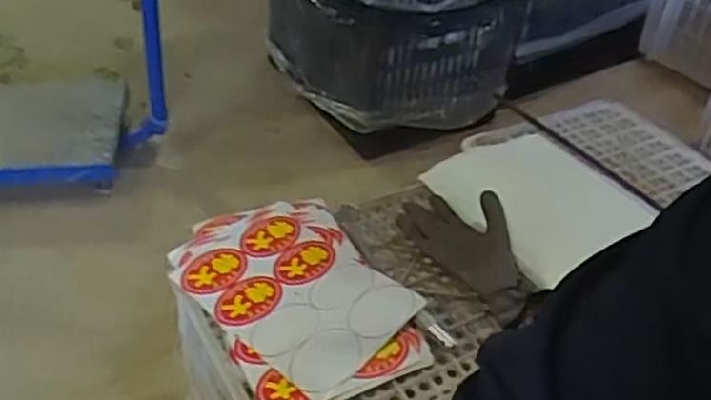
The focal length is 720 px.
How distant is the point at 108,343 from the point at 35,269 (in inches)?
6.82

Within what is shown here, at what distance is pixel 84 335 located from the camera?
111.5 cm

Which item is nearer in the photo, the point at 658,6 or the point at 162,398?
the point at 162,398

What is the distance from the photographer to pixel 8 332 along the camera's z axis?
108.2cm

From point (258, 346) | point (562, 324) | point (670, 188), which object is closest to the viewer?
point (562, 324)

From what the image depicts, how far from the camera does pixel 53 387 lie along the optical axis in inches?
41.74

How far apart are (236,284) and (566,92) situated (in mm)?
1050

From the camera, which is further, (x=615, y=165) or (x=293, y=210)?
(x=615, y=165)

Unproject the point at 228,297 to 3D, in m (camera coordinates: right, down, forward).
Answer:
(-0.145, 0.112, 0.828)

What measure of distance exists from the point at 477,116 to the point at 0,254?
920 mm

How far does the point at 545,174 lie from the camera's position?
101.4 cm

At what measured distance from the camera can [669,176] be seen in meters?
1.066

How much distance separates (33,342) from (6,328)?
1.79 inches

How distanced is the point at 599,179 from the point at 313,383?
1.691ft

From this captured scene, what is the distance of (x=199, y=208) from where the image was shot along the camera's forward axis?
144.6 cm

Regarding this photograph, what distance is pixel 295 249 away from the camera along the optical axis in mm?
888

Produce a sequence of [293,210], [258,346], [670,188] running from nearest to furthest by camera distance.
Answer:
1. [258,346]
2. [293,210]
3. [670,188]

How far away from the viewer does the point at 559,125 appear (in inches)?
44.21

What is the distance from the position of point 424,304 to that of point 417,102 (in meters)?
0.722

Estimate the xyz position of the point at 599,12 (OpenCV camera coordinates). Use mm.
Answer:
(532, -409, 1582)

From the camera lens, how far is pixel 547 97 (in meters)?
1.596

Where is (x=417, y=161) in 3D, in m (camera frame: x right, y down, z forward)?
(0.125, -0.077, 1.450)
